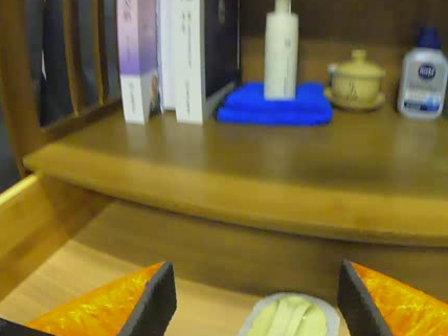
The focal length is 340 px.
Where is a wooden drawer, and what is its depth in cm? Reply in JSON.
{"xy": [7, 245], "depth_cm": 24.5}
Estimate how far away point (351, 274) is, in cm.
12.4
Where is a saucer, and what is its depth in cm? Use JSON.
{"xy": [348, 107], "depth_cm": 45.7}
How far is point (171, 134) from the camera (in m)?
0.37
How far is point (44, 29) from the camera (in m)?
0.79
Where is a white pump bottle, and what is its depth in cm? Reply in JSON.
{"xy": [281, 41], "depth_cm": 42.9}
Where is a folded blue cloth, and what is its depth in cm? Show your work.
Pixel: (274, 106)
Edge pixels: (222, 104), (329, 104)
Apparent size = 329 - 222 = 107 px
True size ≈ 12.9 cm
Distance from the camera = focal length · true size / apparent size = 340 · 12.9 / 107 = 41.0 cm
